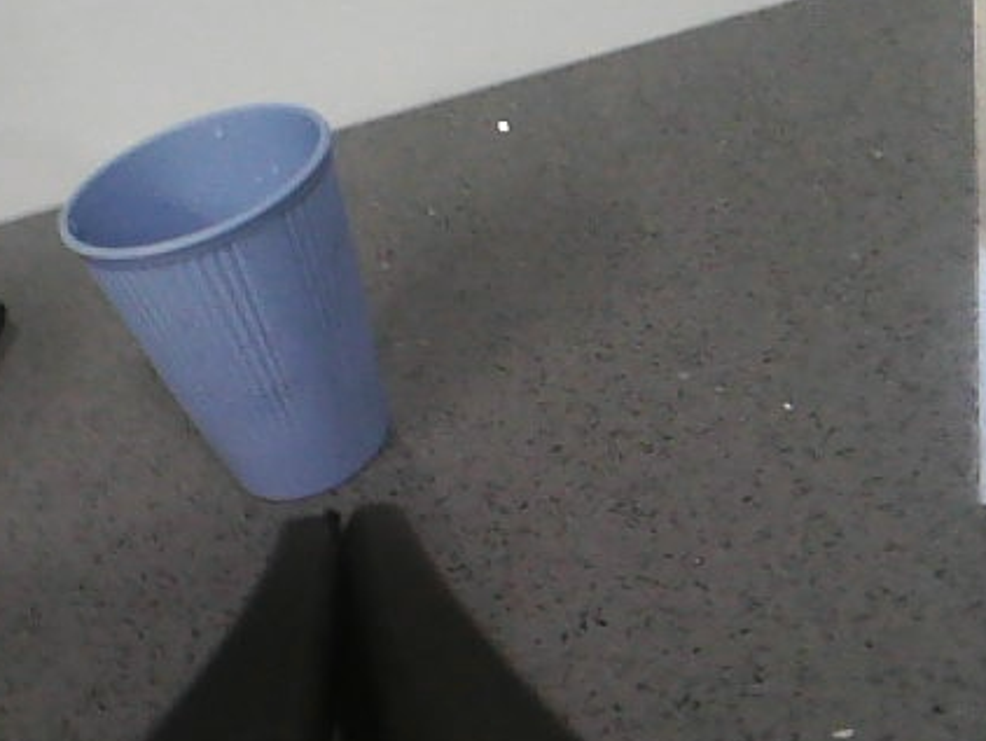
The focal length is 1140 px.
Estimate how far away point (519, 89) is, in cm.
55.1
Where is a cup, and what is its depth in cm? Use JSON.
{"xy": [213, 237], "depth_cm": 29.1}
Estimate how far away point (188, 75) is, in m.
0.566
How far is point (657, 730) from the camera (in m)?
0.258
